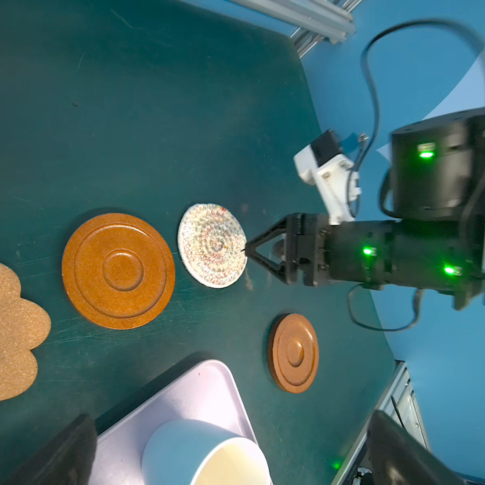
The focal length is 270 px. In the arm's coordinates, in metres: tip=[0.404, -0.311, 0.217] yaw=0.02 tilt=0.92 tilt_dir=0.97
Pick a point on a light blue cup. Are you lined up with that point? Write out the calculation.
Light blue cup: pixel (194, 453)
Where the gripper would land if lowered straight down: (95, 371)
Error right in the picture ~ 0.057 m
Error up in the picture ~ -0.052 m
Picture right, in the arm's axes = (cos(yaw), sin(yaw)) = (cos(0.02), sin(0.02)) = (1.000, 0.020)
Picture up, in the arm's axes = (-sin(yaw), cos(yaw)) = (-0.020, 1.000)
Move = error right * picture right + error up * picture up = 0.057 * (1.000, 0.020) + (-0.052) * (-0.020, 1.000) = (0.058, -0.051) m
Goal = tip + move = (0.404, -0.311) + (0.058, -0.051) = (0.462, -0.362) m
Distance to move = sqrt(0.058**2 + (-0.051)**2) = 0.077 m
Lined up (within 0.02 m)? 0.077 >= 0.02, so no
